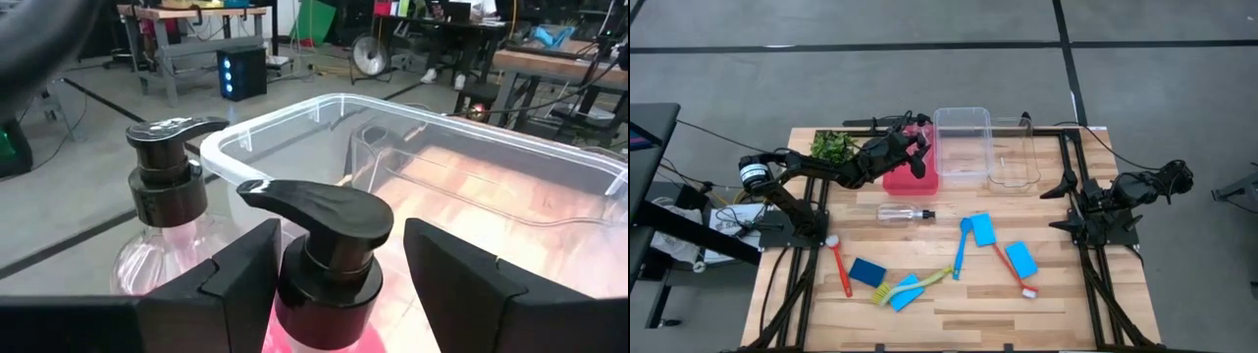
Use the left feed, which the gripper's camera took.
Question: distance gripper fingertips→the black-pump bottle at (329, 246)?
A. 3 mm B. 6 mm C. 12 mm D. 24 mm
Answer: D. 24 mm

